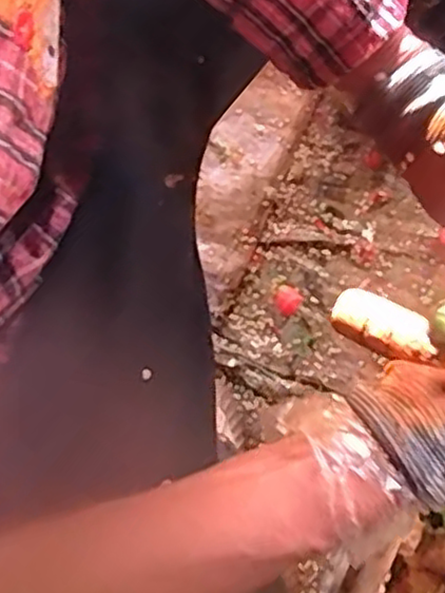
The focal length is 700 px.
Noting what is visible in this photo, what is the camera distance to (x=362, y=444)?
313 mm

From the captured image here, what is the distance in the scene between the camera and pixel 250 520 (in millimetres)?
313

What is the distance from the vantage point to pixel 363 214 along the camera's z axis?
0.780 metres

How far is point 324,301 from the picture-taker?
781mm

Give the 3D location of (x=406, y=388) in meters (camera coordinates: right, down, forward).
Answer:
(0.084, 0.040, 0.328)

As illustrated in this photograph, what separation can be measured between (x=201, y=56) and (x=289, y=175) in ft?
1.399

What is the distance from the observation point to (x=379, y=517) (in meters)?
0.311

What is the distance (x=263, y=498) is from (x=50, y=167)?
0.192m

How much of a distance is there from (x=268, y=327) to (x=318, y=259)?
9.2 centimetres

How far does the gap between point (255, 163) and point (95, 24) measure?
0.445 meters

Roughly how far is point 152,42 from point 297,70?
8.5cm

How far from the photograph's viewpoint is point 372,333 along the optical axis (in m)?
0.357

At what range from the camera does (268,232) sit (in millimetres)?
796

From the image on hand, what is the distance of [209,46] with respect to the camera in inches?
14.93

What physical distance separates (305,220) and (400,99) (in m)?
0.455

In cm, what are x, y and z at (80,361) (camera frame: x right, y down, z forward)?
(-6.8, 2.8, 37.9)

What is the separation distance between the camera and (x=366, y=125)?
35.6cm

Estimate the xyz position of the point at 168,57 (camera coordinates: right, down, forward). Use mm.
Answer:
(-31, -132, 379)
